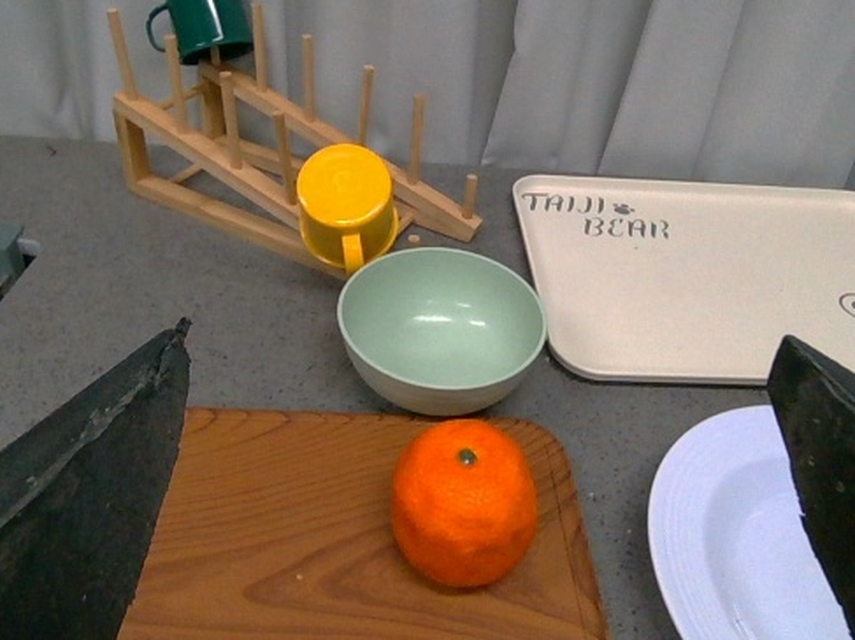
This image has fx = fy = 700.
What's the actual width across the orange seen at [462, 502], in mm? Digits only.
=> 71
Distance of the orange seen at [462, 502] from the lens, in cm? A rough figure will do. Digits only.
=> 32
